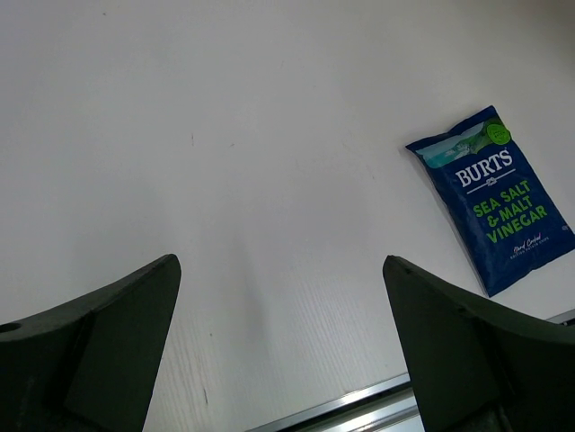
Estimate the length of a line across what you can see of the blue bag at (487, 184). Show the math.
Actual span ≈ 18.8 cm
Edge pixels: (455, 126), (533, 268)
Apparent span = √((533 − 455)² + (268 − 126)²) = 162 px
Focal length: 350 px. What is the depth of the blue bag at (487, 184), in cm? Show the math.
Depth = focal length × actual span ÷ apparent span = 350 × 18.8 ÷ 162 = 40.6 cm
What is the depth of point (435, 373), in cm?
10.1
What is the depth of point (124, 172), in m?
0.392
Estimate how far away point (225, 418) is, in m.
0.340
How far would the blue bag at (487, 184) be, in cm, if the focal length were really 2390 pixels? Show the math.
Depth = focal length × actual span ÷ apparent span = 2390 × 18.8 ÷ 162 = 277.4 cm
